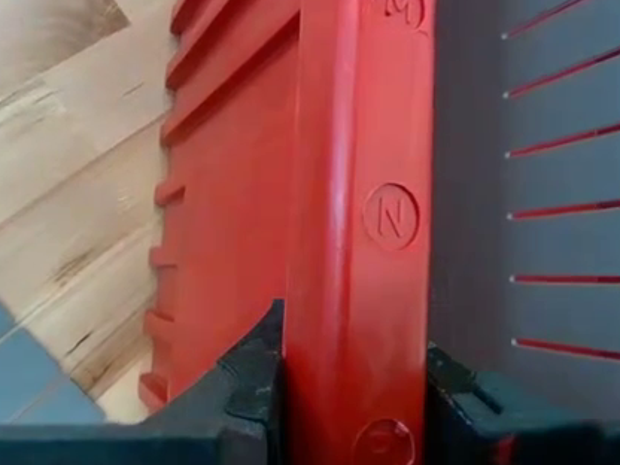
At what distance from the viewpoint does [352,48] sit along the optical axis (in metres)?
0.077

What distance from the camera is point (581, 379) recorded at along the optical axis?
0.641ft

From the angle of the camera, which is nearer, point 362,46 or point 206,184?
point 362,46

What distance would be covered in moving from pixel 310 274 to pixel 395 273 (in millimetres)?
13

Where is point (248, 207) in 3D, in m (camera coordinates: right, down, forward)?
(-0.017, -0.007, 0.132)

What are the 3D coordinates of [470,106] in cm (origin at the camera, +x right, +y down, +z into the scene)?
(7.9, -6.2, 24.3)

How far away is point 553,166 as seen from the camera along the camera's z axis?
0.214 m

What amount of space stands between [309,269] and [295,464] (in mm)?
29

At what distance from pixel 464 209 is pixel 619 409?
106 millimetres

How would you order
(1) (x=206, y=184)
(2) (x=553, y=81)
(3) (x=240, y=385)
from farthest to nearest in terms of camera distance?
(2) (x=553, y=81)
(1) (x=206, y=184)
(3) (x=240, y=385)

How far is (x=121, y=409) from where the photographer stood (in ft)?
0.758

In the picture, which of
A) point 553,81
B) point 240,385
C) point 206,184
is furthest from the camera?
point 553,81

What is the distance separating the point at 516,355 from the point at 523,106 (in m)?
0.113

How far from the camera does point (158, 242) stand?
0.243 m

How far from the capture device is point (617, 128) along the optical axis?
7.61 inches

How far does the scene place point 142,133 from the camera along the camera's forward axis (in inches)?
9.51

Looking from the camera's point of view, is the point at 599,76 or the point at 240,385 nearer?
the point at 240,385

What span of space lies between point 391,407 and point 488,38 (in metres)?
0.219

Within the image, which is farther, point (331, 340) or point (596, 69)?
point (596, 69)

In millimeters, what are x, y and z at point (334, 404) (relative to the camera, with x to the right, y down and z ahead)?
(3, 24, 68)

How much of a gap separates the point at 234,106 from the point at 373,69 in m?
0.081

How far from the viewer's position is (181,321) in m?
0.176

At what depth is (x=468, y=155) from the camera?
0.244 metres
